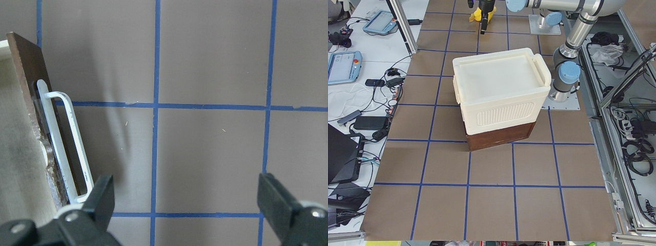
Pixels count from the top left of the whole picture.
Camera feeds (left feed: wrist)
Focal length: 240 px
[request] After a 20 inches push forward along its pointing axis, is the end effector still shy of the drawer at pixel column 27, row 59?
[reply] Nope.
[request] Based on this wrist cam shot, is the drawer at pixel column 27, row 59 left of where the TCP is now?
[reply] Yep.
